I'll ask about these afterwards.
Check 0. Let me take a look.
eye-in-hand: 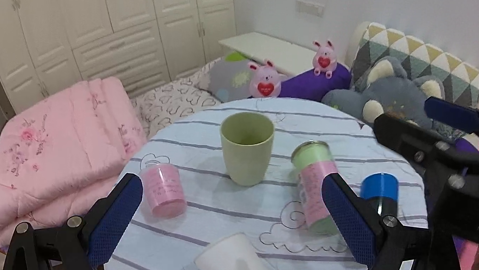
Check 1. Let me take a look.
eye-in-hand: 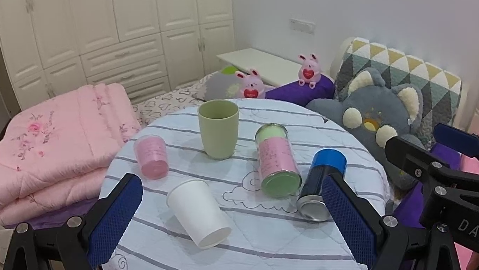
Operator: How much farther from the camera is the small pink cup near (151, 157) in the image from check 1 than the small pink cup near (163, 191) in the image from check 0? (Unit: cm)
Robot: 8.7 cm.
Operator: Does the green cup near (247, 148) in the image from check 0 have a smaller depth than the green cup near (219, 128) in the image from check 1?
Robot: Yes.
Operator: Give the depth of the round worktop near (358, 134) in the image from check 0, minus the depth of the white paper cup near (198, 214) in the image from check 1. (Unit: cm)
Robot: 13.6 cm.
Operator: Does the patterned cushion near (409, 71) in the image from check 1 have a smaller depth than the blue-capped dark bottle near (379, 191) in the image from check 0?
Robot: No.
